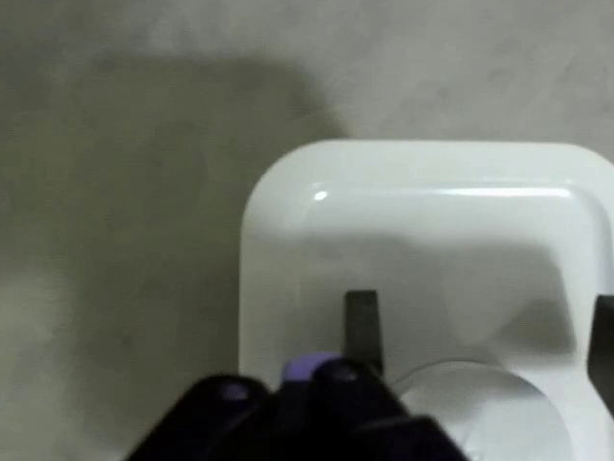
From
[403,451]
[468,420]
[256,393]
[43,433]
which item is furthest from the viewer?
[43,433]

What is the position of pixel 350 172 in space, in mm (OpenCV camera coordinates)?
(11, -14, 171)

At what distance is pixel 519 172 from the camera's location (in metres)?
0.18

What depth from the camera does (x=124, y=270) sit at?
327 mm

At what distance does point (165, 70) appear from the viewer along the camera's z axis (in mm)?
338

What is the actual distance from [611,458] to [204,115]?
235 mm

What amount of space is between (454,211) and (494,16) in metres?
0.21

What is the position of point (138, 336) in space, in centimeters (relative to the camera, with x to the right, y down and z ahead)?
(-7.5, 4.8, 32.4)

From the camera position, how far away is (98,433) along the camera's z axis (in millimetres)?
319

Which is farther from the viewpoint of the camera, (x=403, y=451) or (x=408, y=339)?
(x=408, y=339)

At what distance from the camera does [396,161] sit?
0.565 ft

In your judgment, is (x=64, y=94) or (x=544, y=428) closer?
(x=544, y=428)

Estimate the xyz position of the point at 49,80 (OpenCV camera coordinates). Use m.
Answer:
(-0.115, -0.067, 0.333)

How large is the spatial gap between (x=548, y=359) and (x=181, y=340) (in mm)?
192

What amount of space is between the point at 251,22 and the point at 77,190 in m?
0.11

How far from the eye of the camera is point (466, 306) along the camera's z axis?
173 mm

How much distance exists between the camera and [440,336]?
0.562ft

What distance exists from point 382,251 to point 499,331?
0.04m

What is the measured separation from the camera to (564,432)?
0.546 ft

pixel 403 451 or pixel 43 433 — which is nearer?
pixel 403 451

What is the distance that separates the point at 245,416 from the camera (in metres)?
0.11

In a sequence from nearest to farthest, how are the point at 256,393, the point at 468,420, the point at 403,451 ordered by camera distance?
1. the point at 403,451
2. the point at 256,393
3. the point at 468,420

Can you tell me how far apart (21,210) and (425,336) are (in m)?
0.22
